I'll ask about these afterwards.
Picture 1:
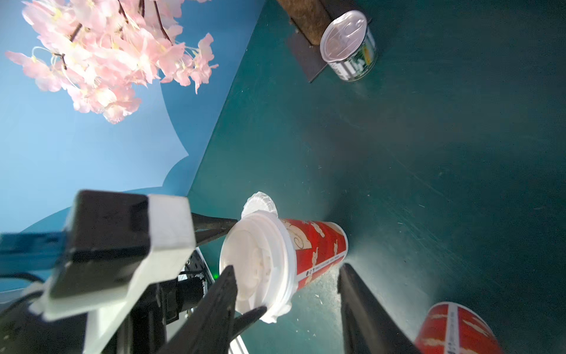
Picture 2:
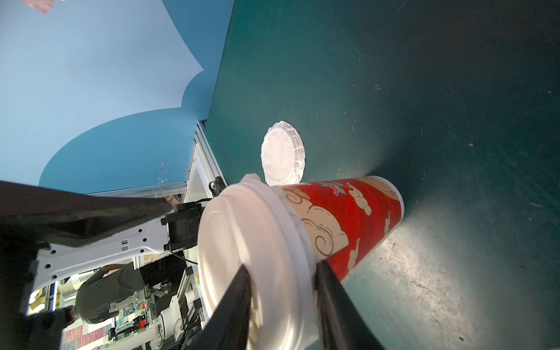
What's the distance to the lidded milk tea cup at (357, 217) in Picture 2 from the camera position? 5.0 in
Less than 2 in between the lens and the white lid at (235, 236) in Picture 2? Nope
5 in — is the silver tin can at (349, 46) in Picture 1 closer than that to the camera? Nope
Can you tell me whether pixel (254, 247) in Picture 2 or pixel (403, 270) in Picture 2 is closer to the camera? Pixel (254, 247) in Picture 2
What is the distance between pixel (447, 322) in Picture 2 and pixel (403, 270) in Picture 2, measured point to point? 1.9 in
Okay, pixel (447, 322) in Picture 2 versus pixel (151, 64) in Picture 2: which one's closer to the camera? Pixel (447, 322) in Picture 2
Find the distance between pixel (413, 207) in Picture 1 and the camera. 10.4 in
